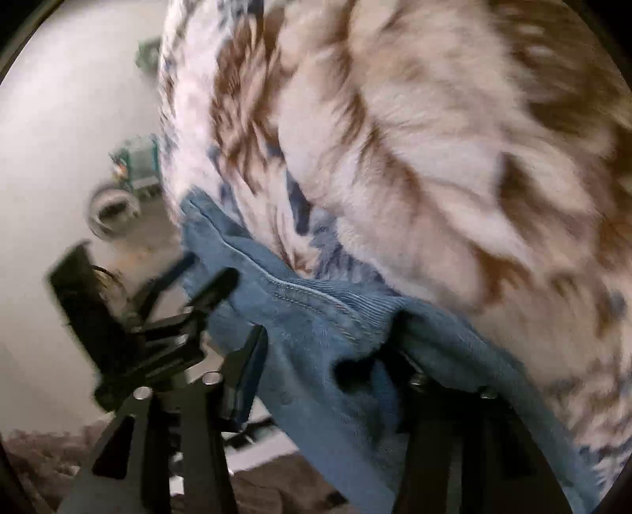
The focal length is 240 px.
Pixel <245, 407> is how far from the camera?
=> 6.9 centimetres
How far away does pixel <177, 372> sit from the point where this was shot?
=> 13.9 centimetres
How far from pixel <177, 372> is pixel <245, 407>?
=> 10.4 centimetres
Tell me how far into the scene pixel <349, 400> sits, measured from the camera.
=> 9.4 centimetres
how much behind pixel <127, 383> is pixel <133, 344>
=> 2.1 centimetres
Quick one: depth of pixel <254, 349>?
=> 9.4 centimetres
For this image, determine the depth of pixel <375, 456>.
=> 8.7 centimetres
